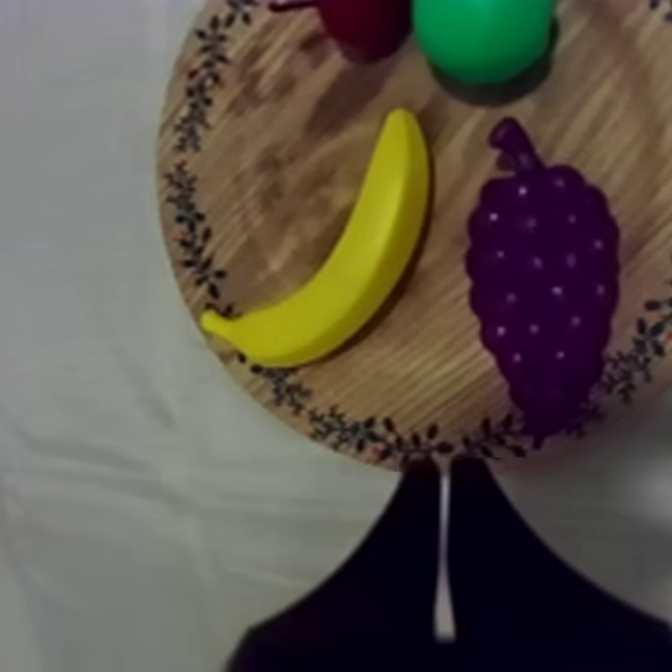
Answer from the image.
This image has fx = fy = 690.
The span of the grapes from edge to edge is 0.064 m.
